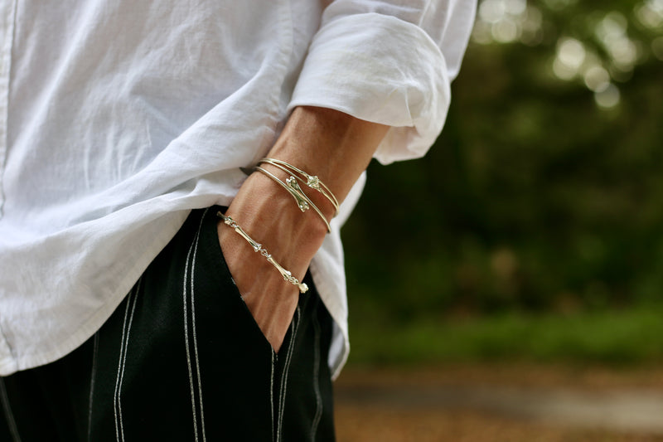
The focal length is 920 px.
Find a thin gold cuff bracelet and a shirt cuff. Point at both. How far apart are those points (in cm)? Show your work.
Thin gold cuff bracelet: pixel (263, 253), depth ≈ 69.6 cm
Shirt cuff: pixel (379, 80), depth ≈ 72.1 cm
Offset across the image ≈ 16.2 cm
Depth offset = 72.1 - 69.6 = 2.5 cm
Total distance = √(offset across the image² + depth offset²) = √(16.2² + 2.5²) = 16.4 cm
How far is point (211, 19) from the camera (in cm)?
73.6
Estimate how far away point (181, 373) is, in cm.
69.1
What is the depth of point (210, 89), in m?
0.75
